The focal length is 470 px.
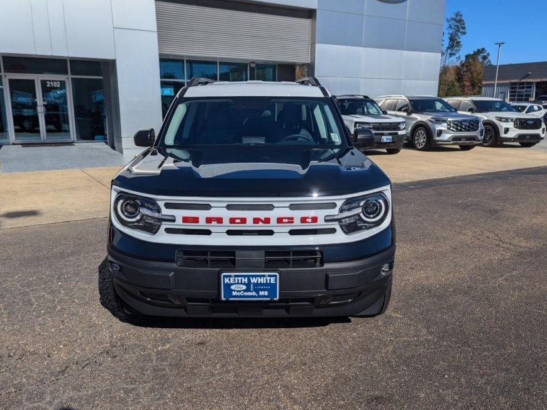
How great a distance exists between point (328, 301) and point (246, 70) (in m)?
17.2

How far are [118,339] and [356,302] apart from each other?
1.65 meters

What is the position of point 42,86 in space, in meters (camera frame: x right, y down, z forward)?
(-7.92, -4.06, 15.74)

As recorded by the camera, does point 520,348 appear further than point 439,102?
No

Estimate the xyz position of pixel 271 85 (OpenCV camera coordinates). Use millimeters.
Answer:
(-18, -1209, 4761)

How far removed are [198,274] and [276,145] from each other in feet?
5.26

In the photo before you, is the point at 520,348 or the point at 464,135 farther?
the point at 464,135

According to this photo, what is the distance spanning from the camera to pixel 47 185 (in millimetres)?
9010

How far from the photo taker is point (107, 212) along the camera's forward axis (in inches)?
272

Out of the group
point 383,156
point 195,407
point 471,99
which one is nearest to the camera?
point 195,407

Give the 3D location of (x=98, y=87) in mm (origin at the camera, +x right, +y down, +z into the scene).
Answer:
(-6313, -4226, 16641)

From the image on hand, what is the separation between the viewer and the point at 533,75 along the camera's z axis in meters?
63.1

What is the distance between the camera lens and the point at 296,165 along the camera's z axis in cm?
327

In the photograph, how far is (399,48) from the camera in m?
20.9

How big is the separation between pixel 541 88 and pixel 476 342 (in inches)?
2820

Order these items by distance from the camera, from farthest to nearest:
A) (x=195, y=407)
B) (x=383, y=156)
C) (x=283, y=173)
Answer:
(x=383, y=156), (x=283, y=173), (x=195, y=407)

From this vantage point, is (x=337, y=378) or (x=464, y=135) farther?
(x=464, y=135)

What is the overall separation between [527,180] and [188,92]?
857cm

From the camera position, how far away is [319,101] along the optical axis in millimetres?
4480

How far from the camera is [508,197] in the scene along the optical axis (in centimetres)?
842

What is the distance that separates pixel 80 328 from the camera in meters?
3.35

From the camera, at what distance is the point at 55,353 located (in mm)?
3028

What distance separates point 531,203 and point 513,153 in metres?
8.67
